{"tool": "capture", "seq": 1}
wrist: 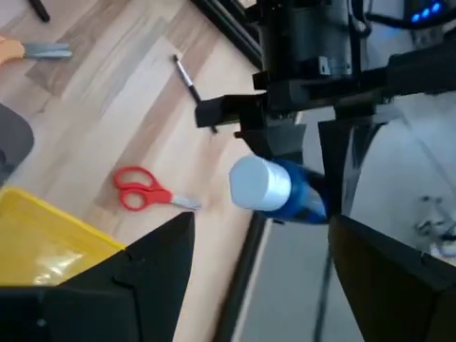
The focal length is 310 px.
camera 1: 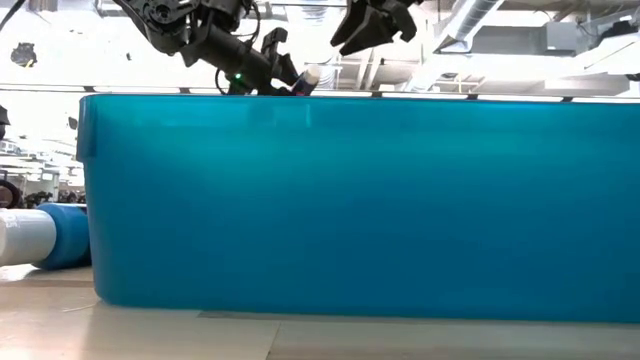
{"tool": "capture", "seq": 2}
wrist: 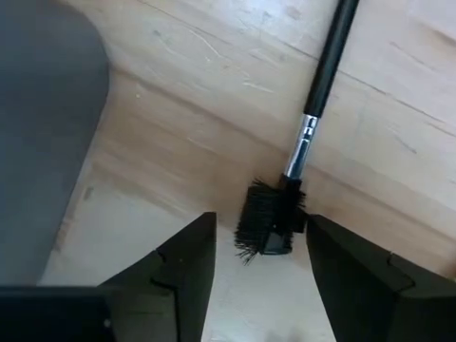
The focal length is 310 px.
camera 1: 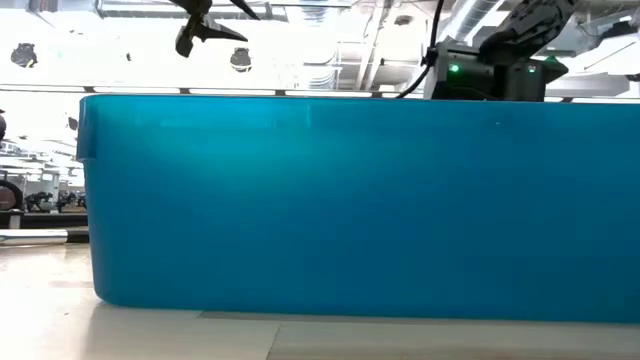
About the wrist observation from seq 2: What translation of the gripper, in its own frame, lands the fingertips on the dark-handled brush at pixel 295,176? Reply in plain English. You'd move 0.4 inches right, 0.7 inches up and 0.0 inches forward.
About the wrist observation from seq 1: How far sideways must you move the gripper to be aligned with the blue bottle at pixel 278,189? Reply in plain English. Close to 0.5 inches right.
